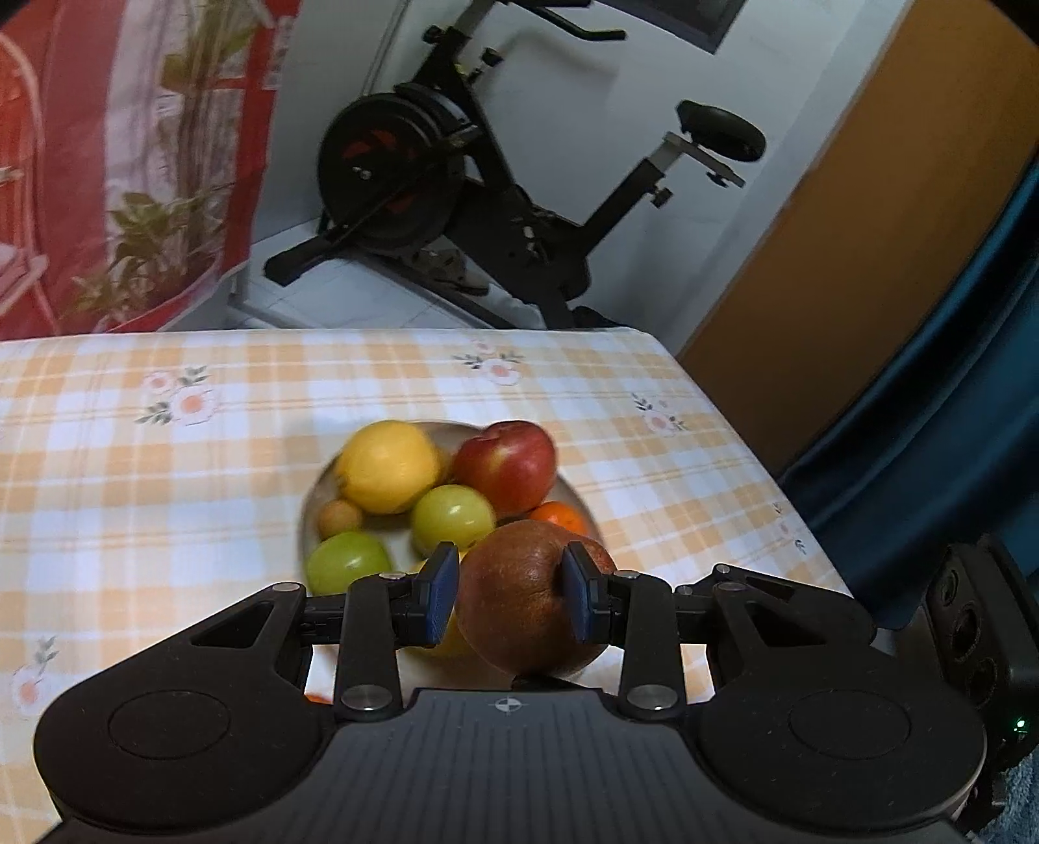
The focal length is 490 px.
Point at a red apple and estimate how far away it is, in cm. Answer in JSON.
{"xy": [510, 461], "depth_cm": 29.0}
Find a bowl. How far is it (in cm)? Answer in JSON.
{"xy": [420, 669], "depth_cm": 23.8}
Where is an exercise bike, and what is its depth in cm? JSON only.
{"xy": [395, 186], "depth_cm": 111.1}
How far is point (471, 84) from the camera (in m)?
0.93
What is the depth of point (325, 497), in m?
0.26
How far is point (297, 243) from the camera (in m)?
1.28
